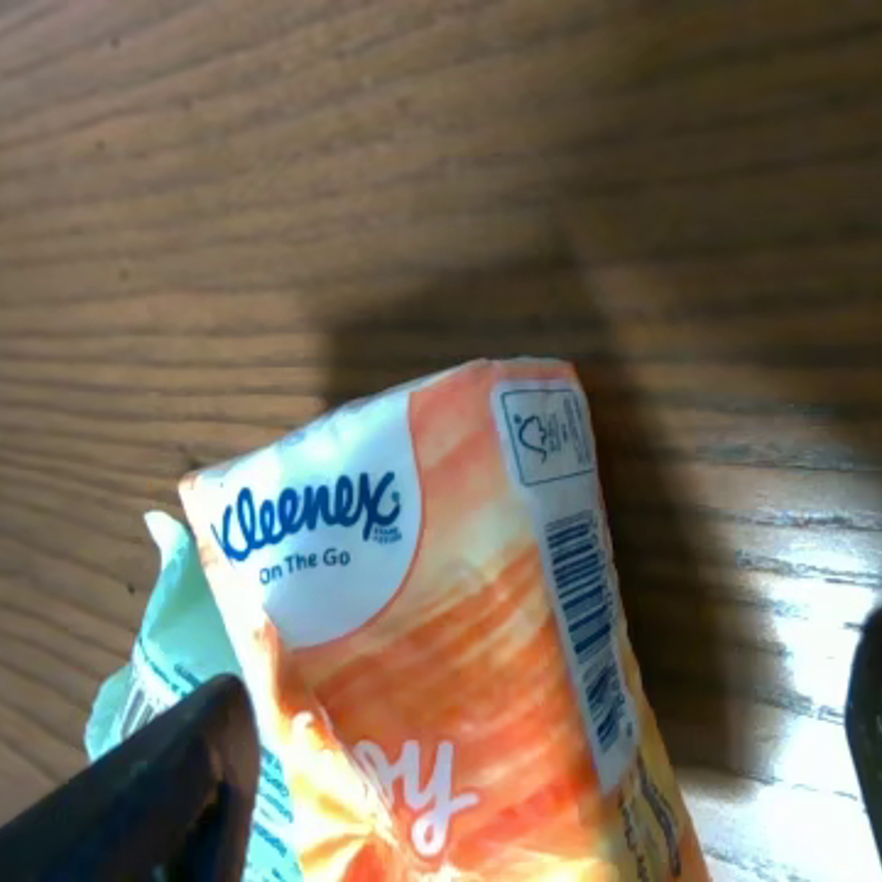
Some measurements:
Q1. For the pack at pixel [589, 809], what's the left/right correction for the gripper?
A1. It comes to 0.006 metres to the right.

